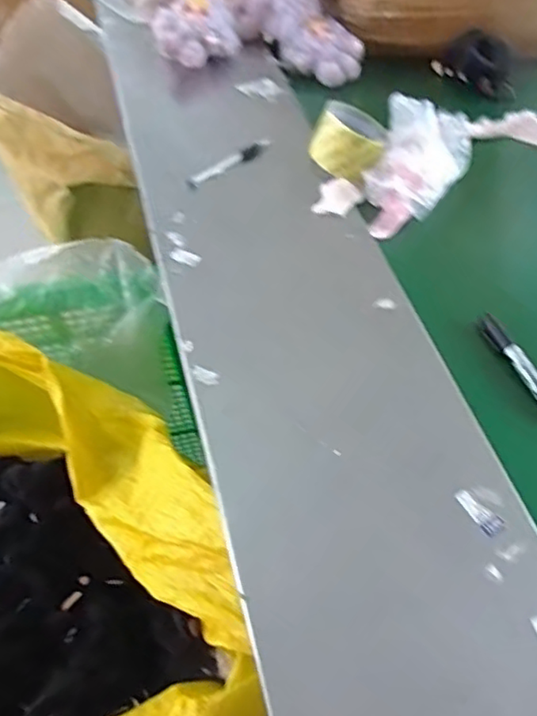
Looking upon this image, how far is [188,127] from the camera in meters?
0.95

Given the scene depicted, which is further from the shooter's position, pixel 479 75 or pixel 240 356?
pixel 479 75

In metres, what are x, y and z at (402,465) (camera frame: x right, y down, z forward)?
(0.116, 0.093, 0.509)

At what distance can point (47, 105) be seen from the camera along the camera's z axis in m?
1.28

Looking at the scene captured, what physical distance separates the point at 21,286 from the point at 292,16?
569 millimetres

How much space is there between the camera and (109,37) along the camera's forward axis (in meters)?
1.14

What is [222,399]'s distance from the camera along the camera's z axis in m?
0.58

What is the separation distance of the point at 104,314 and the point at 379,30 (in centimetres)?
62.4

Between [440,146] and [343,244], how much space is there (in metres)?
0.20

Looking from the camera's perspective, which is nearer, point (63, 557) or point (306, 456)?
point (306, 456)

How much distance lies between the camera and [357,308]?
643mm

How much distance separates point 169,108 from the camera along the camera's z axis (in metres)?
1.00

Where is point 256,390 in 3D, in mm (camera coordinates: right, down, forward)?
(-9, 33, 586)

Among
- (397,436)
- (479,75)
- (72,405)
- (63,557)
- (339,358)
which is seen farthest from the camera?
(479,75)

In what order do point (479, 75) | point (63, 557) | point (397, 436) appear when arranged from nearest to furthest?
1. point (397, 436)
2. point (63, 557)
3. point (479, 75)

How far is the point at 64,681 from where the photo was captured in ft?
1.97

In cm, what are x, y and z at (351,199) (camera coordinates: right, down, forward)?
(10.6, -18.8, 77.8)

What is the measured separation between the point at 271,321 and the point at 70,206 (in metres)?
0.64

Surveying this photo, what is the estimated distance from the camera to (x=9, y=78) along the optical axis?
1.22 m

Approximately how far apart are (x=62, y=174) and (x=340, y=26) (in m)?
0.51

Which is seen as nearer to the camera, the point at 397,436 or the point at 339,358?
the point at 397,436

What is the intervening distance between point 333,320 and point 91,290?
1.457ft

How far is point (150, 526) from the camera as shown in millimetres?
616
